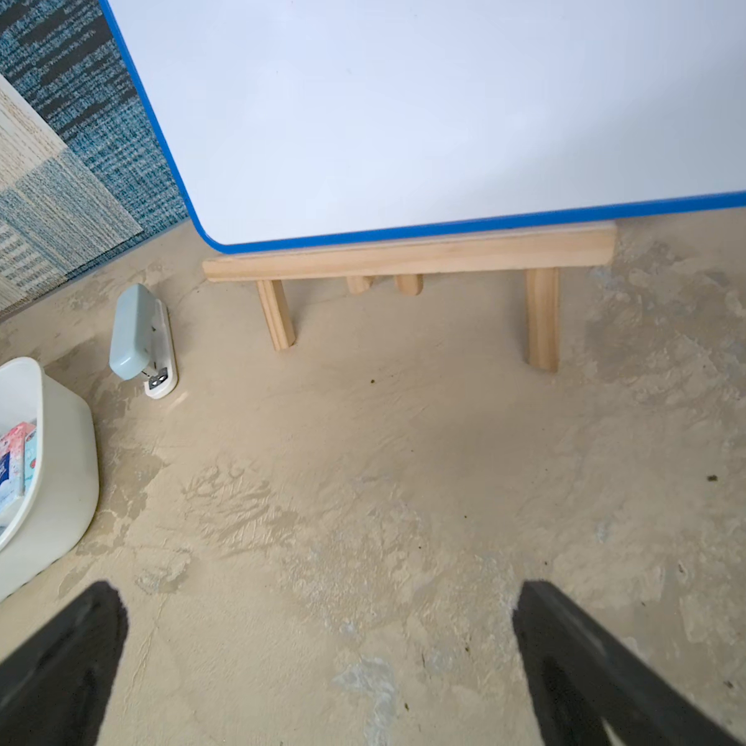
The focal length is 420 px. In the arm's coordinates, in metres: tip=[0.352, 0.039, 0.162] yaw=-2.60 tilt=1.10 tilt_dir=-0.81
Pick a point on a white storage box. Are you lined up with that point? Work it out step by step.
White storage box: pixel (17, 395)
Spot straight below the gripper: (438, 643)
Error right in the image ~ -0.339 m
Error up in the image ~ 0.178 m
Image right, in the arm's axes = (cos(yaw), sin(yaw)) = (cos(-2.60), sin(-2.60)) = (-0.857, -0.516)
Image up, in the arm's axes = (-sin(yaw), cos(yaw)) = (0.516, -0.857)
Move = error right * image right + error up * image up = -0.339 * (-0.857, -0.516) + 0.178 * (0.516, -0.857) = (0.382, 0.022) m
Target = tip + move = (0.352, 0.039) + (0.382, 0.022) = (0.734, 0.061) m
Length of the move = sqrt(0.382**2 + 0.022**2) = 0.383 m
Lined up (within 0.02 m)? 0.383 >= 0.02, so no
